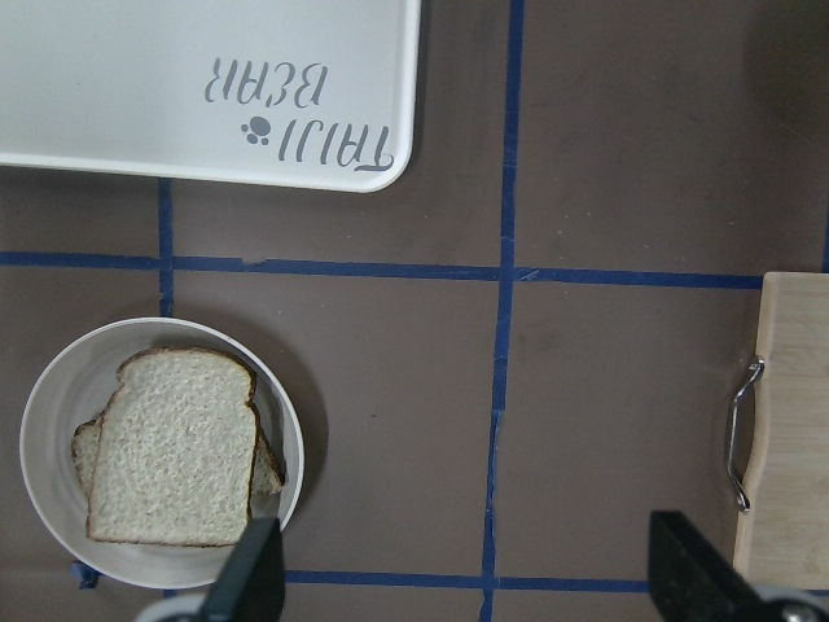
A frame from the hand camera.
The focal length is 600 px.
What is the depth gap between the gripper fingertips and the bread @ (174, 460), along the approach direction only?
24.4 cm
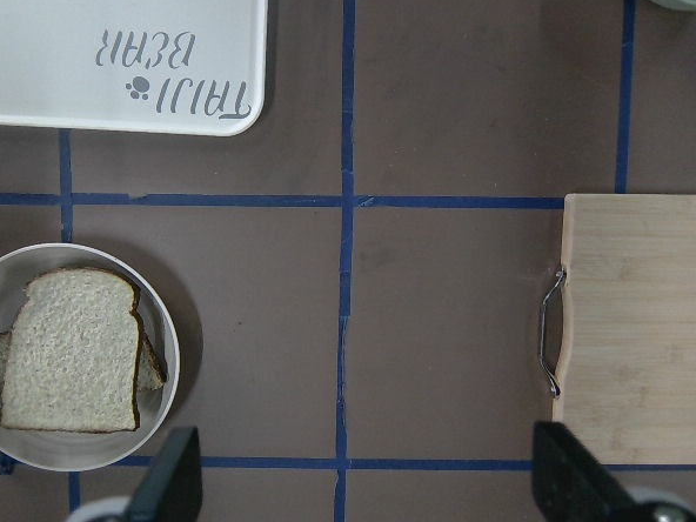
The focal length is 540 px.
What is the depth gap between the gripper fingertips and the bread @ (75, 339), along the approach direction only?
28.4 cm
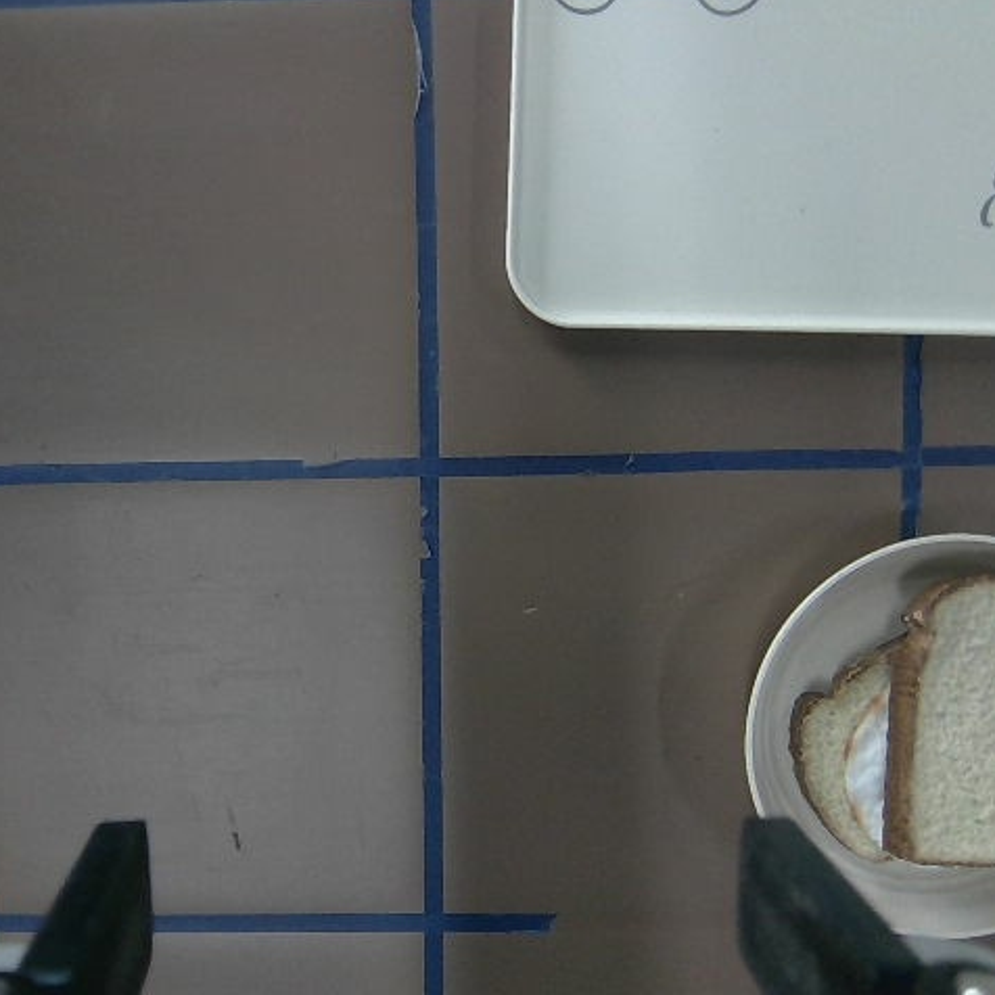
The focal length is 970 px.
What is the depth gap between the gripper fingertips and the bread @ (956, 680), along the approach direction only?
28.5 cm
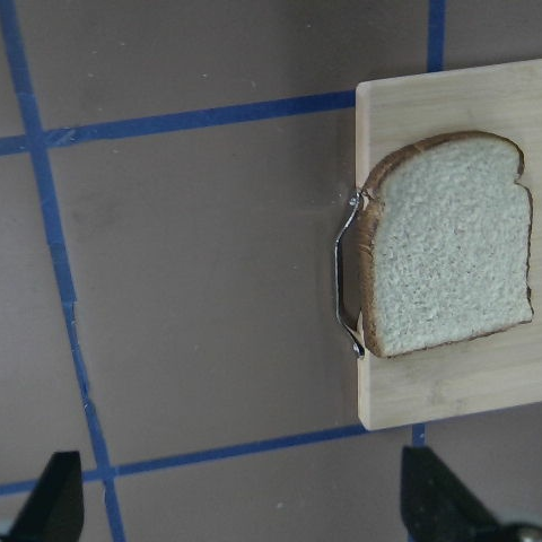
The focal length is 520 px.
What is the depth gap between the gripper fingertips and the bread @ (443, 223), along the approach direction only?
16.1 cm
